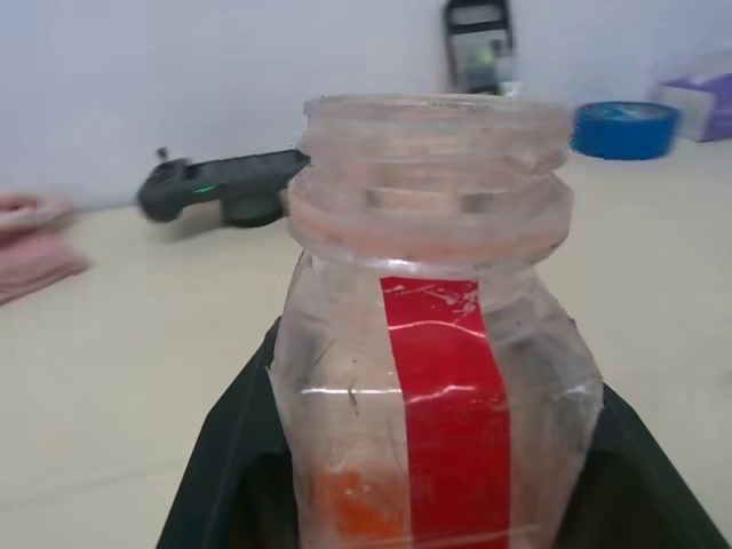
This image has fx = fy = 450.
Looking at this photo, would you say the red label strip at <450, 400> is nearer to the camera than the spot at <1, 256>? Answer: yep
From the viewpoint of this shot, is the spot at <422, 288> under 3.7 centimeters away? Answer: nope
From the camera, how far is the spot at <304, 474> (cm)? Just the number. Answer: 6.2
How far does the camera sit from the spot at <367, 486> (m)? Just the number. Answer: 0.060
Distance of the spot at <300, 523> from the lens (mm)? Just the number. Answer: 65
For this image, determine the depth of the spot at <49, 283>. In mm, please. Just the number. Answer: 404
